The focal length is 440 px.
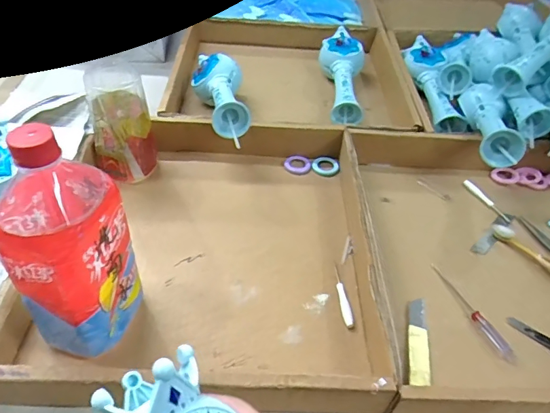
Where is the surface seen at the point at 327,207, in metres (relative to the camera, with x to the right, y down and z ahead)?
(0.068, 0.001, 0.577)

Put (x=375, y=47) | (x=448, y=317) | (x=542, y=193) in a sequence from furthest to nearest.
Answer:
(x=375, y=47) > (x=542, y=193) > (x=448, y=317)

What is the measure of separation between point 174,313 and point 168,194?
7.00 inches

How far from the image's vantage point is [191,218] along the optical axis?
1.808 feet

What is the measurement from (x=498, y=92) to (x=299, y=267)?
1.310ft

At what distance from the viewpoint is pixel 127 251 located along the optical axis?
397 millimetres

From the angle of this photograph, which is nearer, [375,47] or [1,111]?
[1,111]

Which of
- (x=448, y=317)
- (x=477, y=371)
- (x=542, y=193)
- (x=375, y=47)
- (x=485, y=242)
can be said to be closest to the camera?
(x=477, y=371)

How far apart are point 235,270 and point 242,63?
481 mm

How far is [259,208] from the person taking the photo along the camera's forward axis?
1.846ft

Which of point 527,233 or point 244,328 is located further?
point 527,233

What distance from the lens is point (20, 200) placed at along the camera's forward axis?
36.2cm

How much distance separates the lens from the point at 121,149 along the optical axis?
1.809 ft

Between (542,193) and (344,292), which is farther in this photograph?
(542,193)

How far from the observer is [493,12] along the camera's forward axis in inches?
41.86

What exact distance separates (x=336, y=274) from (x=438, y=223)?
166 mm

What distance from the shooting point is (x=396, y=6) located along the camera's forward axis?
1.274 meters

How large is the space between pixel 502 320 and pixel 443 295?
0.062m

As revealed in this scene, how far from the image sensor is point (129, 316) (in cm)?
42.7

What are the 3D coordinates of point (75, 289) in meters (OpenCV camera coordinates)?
(-0.153, 0.063, 0.342)

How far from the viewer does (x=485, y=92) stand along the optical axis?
0.657 meters

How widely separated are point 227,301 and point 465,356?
243 mm

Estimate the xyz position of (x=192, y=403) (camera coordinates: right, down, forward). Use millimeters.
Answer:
(-47, 112, 254)
